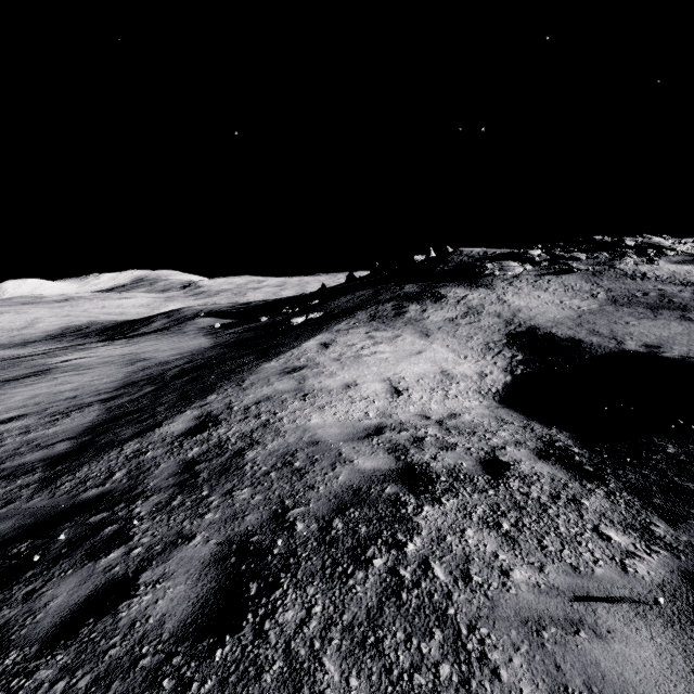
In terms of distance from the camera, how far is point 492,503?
340 cm

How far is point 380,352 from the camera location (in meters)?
11.0

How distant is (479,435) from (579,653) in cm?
383

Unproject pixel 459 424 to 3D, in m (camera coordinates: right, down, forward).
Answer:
(2.00, 1.38, 6.18)

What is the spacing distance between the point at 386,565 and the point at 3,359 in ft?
79.0

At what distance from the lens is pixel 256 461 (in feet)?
15.6

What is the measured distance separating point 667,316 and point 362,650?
1668cm

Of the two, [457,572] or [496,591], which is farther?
[457,572]

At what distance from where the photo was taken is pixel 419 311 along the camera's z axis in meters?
16.9

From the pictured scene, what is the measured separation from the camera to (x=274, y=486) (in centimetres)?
402

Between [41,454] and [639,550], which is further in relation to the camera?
[41,454]

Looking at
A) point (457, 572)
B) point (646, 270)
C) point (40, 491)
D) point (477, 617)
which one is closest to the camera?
point (477, 617)

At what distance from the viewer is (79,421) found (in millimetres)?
7957

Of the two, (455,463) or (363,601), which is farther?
(455,463)

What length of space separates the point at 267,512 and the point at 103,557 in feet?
4.82

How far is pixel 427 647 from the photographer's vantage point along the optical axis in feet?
6.51

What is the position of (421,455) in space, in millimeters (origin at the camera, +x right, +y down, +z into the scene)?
(988, 1450, 4617)

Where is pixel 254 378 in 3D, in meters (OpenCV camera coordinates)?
(-2.30, 0.79, 8.59)

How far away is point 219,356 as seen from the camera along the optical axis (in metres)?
13.6

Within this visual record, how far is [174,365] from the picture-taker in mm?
13117

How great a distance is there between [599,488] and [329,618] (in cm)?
326

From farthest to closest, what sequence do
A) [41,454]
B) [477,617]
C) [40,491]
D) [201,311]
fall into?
[201,311]
[41,454]
[40,491]
[477,617]

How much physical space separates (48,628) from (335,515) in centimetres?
222
